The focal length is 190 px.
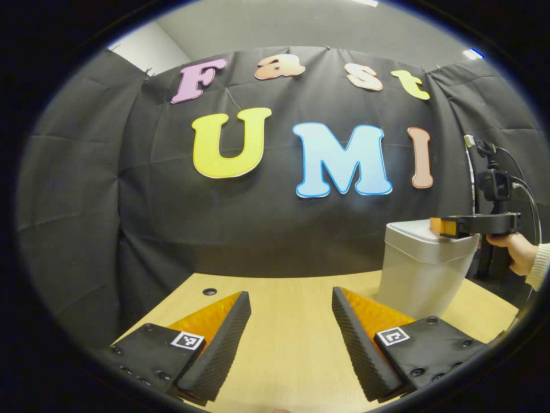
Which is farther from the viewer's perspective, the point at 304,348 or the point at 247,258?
the point at 247,258

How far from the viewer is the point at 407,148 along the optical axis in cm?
63.7

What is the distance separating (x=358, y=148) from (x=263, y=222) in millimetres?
505

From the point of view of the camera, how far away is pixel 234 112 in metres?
0.669

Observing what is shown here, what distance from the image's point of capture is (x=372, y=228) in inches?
26.55

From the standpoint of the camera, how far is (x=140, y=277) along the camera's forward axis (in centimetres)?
76.0

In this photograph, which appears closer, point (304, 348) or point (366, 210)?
point (304, 348)

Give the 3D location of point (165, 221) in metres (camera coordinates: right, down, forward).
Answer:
(-0.492, 0.069, 0.718)

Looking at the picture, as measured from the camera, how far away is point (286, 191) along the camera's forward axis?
681mm

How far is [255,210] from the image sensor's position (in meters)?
0.693

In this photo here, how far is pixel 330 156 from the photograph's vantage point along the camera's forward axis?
2.146 ft

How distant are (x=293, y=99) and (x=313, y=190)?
1.482 feet

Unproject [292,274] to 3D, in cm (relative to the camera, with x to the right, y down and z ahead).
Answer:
(7.1, 32.1, 71.5)

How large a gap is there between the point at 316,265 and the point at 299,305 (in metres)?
0.226

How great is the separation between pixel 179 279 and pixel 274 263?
495 mm

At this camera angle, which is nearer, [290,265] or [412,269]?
[412,269]

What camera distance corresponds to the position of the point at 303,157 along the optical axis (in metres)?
0.667

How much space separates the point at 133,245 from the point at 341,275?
105.1 centimetres

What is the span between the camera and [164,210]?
713 millimetres

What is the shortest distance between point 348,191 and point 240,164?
431 mm

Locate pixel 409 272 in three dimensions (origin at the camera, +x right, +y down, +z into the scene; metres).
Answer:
(0.297, 0.165, 0.301)
